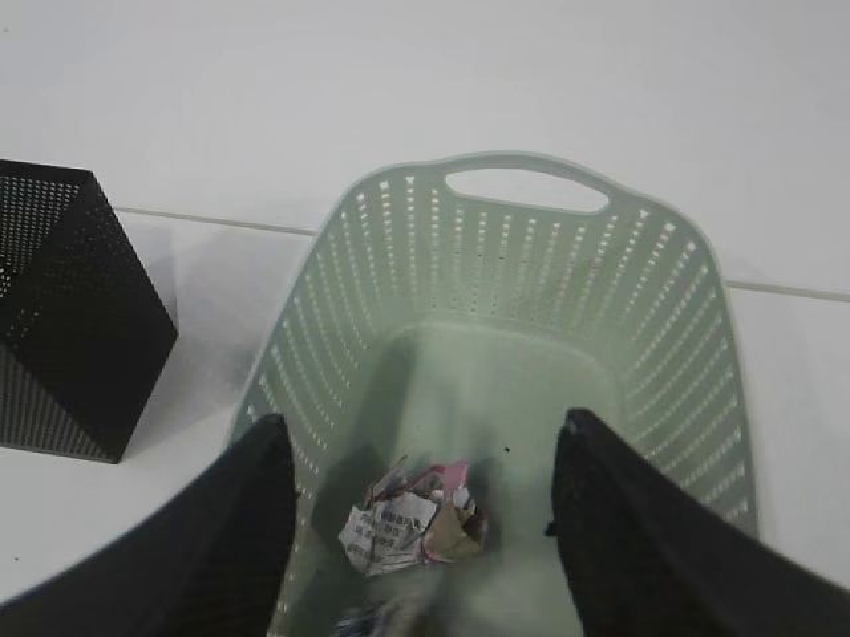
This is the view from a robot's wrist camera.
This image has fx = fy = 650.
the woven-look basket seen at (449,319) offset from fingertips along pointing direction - 7.6 in
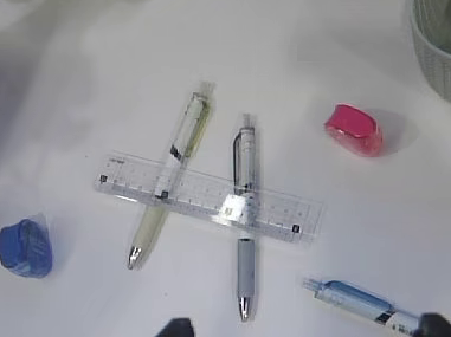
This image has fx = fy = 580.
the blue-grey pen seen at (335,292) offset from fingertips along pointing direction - 8.8 in
